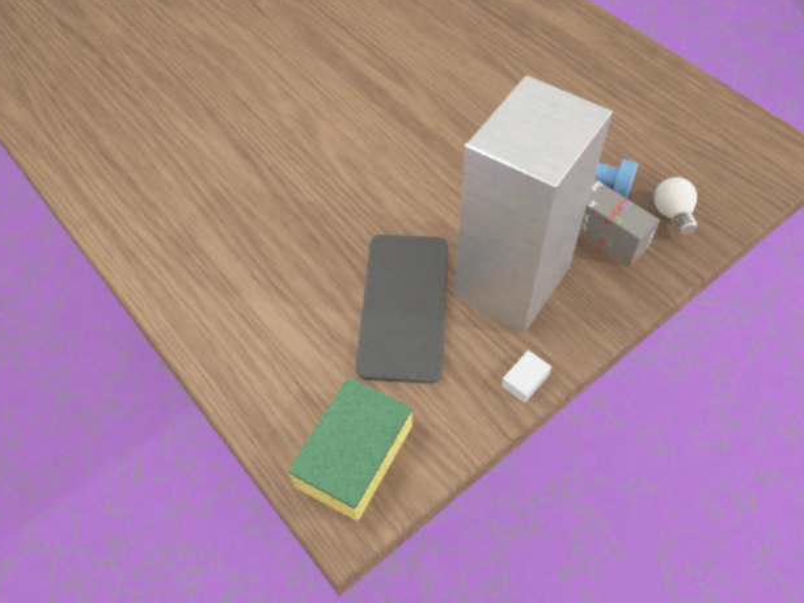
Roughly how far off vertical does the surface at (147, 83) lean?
about 90°
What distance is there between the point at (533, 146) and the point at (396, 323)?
about 21.4 cm
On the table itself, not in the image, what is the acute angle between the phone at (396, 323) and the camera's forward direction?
about 5°
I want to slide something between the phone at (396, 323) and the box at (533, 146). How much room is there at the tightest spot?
about 0.8 cm
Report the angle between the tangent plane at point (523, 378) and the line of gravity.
about 90°
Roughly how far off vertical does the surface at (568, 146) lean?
about 90°
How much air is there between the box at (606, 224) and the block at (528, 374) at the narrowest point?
about 14.1 cm
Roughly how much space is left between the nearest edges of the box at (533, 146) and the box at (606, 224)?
about 4.0 cm
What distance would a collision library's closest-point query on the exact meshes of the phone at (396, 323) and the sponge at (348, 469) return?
about 1.6 cm
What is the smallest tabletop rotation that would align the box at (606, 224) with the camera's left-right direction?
about 45°
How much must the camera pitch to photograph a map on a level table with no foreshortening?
about 33°
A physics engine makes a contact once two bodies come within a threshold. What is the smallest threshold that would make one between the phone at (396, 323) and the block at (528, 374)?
about 5.1 cm
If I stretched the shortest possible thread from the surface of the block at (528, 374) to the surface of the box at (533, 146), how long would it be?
about 2.3 cm
